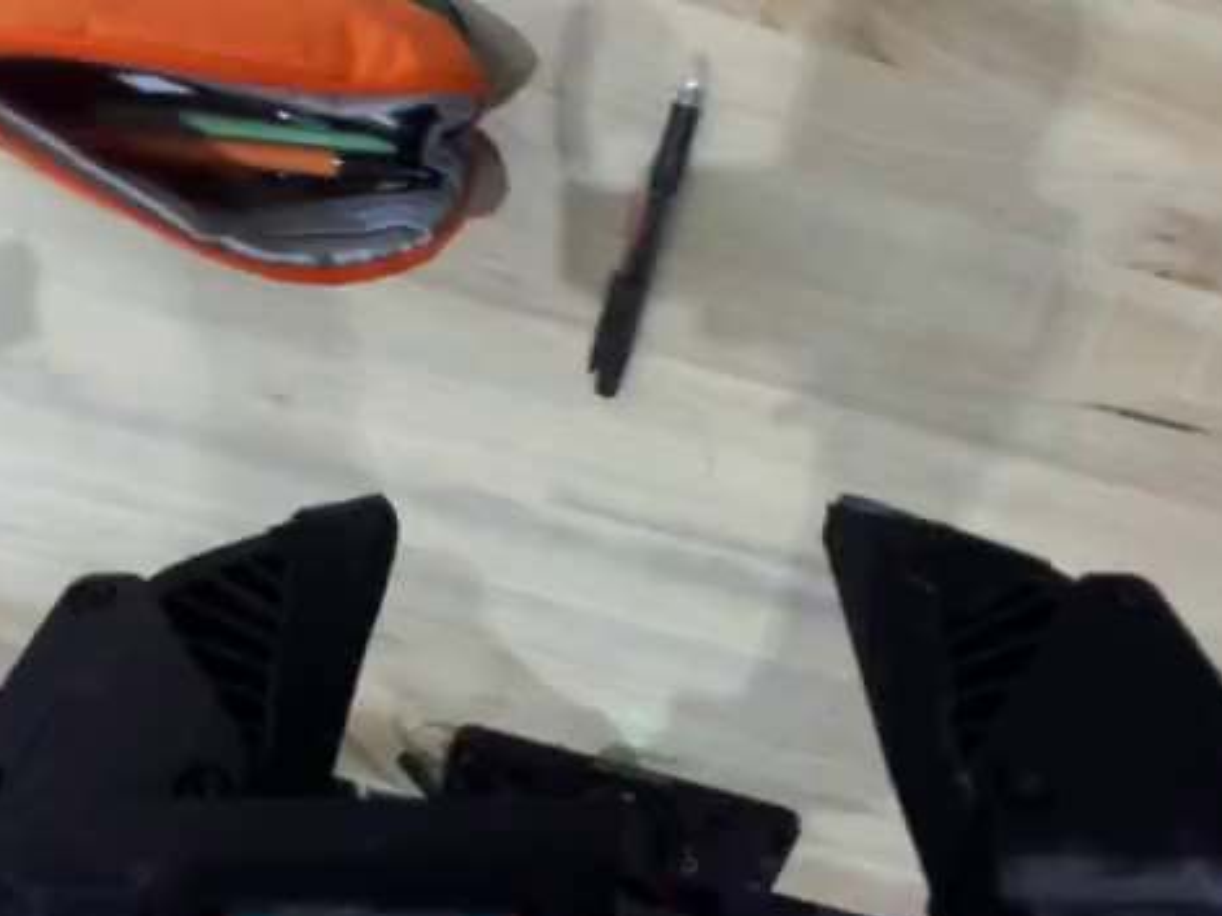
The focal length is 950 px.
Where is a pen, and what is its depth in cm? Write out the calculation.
Pixel: (644, 237)
Edge pixels: (597, 392), (700, 68)
Apparent span = √((700 − 597)² + (392 − 68)²) = 340 px
Physical span ≈ 13.9 cm
Depth = focal length × physical span ÷ apparent span = 950 × 13.9 ÷ 340 = 38.8 cm
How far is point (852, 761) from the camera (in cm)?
51.8
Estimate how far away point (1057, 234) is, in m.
0.377
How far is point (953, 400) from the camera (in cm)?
41.5
